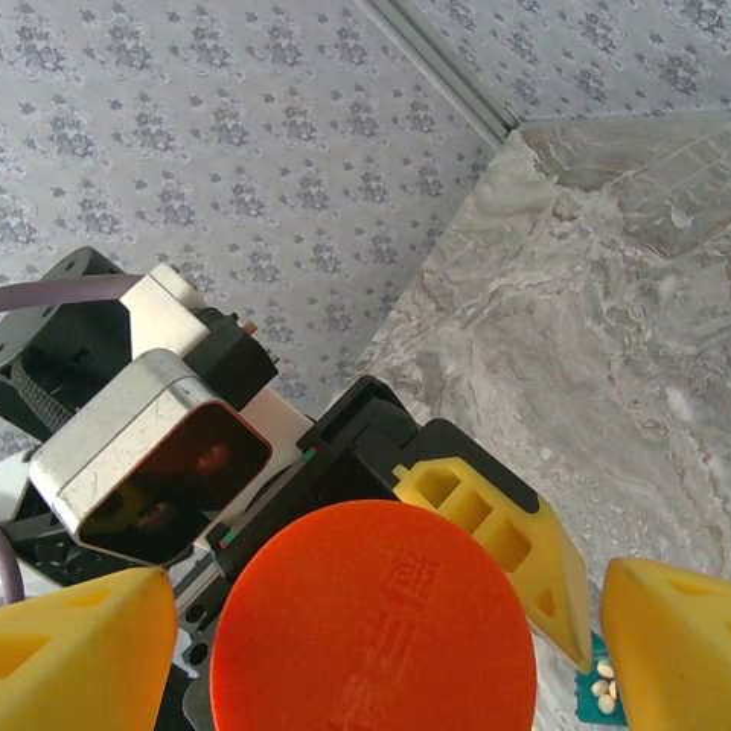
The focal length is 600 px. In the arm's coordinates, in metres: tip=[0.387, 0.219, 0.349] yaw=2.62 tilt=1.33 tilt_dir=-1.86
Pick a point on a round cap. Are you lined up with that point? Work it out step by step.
Round cap: at (370, 620)
Spot straight below the gripper: (388, 591)
Offset right in the image: about -0.001 m
Offset up in the image: about -0.005 m
Image right, in the arm's axes = (cos(yaw), sin(yaw)) = (cos(2.62), sin(2.62)) = (-0.867, 0.498)
Image up, in the arm's axes = (-sin(yaw), cos(yaw)) = (-0.498, -0.867)
Move = offset right * image right + offset up * image up = -0.001 * (-0.867, 0.498) + (-0.005) * (-0.498, -0.867) = (0.003, 0.004) m
Target = tip + move = (0.387, 0.219) + (0.003, 0.004) = (0.390, 0.223) m
Distance to move = sqrt(0.003^2 + 0.004^2) = 0.005 m
Lined up (within 0.02 m)? 0.005 < 0.02, so yes
